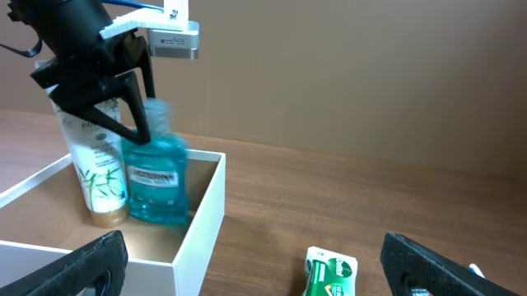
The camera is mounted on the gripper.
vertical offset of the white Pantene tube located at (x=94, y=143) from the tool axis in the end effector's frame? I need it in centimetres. 5.1 down
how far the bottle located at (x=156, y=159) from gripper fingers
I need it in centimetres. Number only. 24.7
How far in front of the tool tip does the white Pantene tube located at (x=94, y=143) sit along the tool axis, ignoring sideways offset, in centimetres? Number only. 20.3
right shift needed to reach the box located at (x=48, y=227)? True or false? false
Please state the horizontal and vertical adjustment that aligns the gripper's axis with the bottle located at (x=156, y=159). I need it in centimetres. 12.2 to the left, then 7.0 down
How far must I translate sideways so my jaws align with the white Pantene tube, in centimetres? 19.1 to the left
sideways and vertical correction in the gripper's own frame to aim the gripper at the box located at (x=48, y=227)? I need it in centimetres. 24.4 to the left, then 13.8 down
